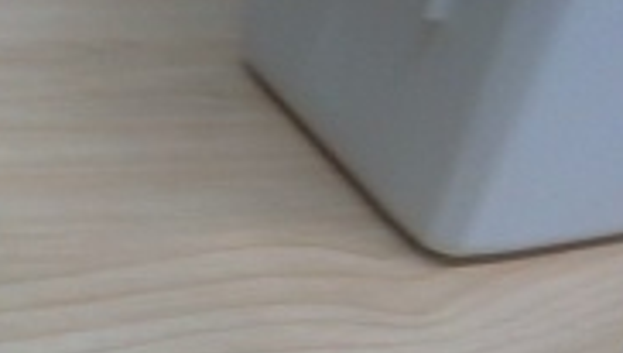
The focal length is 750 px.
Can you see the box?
yes

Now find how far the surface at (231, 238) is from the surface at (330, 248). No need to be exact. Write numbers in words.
three centimetres

